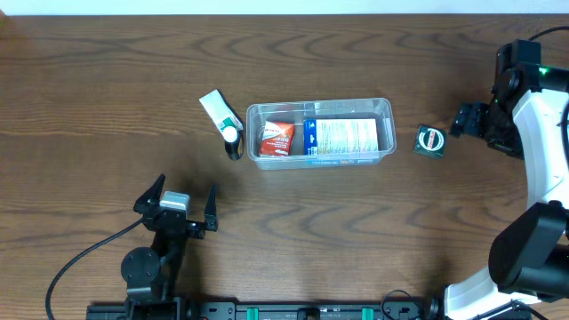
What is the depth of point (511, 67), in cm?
61.5
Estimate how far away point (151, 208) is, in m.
0.693
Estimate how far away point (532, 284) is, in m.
0.464
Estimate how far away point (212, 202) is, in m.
0.721
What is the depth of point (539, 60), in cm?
61.5
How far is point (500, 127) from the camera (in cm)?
66.0
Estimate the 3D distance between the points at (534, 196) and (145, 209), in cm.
57.7
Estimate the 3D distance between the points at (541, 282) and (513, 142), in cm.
31.5
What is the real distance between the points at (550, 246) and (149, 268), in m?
0.510
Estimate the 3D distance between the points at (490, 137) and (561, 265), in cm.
30.1
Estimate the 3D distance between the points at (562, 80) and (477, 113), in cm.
19.5
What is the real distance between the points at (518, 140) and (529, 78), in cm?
19.7
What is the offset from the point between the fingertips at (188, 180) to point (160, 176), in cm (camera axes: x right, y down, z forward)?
-4.7, -0.7, -1.4
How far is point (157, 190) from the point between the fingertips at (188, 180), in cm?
5.8
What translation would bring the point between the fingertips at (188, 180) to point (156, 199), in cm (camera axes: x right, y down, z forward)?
-5.7, 3.6, -0.8
